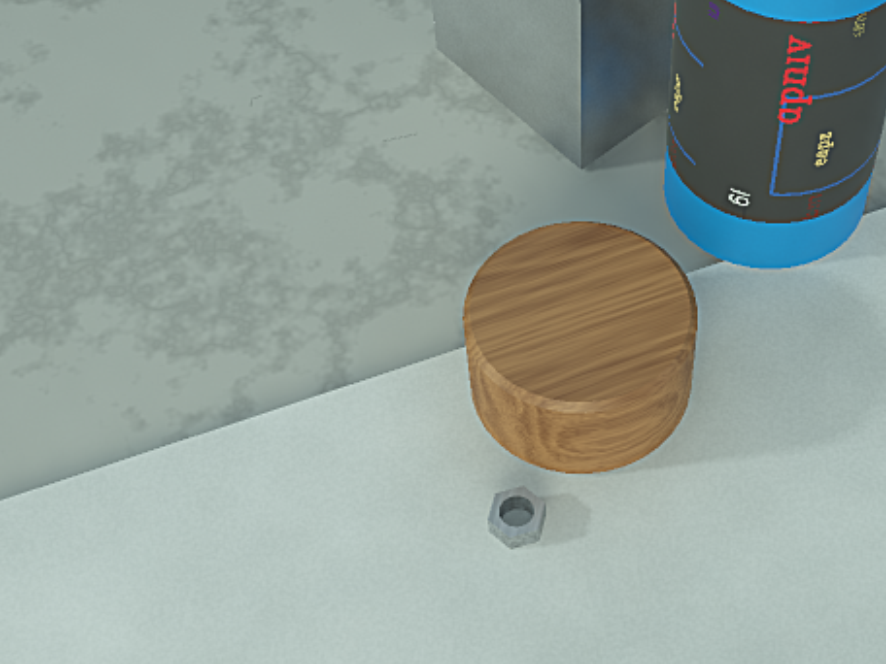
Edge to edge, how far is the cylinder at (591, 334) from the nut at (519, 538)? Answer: about 0.7 centimeters
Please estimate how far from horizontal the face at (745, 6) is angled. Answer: about 89 deg
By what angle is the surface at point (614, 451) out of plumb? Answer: about 0 deg
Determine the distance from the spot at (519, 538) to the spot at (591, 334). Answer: about 4.0 centimeters
